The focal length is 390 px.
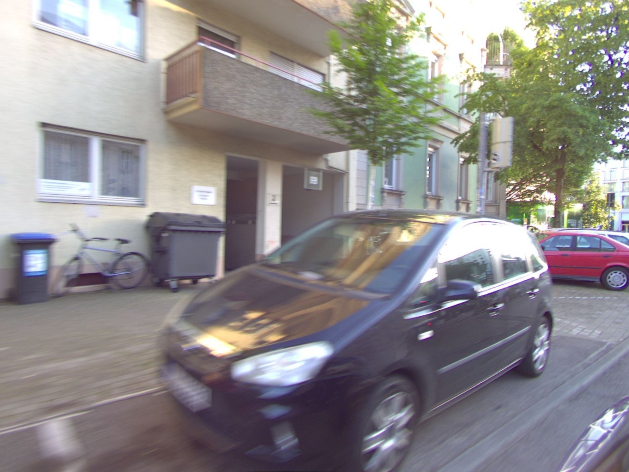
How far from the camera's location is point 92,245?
6.60 meters

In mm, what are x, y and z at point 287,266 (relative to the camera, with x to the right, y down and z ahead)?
(-218, 231, 3124)

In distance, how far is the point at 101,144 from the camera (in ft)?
24.1

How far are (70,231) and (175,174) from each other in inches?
90.8

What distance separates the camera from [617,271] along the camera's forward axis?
10.4 metres

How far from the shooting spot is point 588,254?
10533 mm

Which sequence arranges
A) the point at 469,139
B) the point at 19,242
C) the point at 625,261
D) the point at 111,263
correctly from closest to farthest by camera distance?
the point at 19,242
the point at 111,263
the point at 625,261
the point at 469,139

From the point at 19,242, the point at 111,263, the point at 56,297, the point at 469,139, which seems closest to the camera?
the point at 19,242

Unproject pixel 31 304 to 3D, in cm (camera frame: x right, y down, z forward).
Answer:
(-422, 99, 557)

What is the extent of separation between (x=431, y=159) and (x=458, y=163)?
182cm

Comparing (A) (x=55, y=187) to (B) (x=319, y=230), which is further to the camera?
(A) (x=55, y=187)

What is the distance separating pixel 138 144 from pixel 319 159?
206 inches

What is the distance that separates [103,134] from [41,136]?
998 mm

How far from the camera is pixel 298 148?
10811mm

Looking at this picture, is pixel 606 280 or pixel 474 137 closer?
pixel 606 280

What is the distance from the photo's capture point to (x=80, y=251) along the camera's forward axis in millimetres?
6525

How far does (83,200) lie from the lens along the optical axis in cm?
683

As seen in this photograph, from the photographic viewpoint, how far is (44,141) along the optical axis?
6.58 metres

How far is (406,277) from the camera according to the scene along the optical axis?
4.90 meters

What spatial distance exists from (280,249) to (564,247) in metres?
9.94

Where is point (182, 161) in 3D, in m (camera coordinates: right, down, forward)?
(-2.84, -1.54, 8.21)

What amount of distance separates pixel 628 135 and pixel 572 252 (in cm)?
595

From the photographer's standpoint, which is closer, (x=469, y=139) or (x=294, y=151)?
(x=294, y=151)
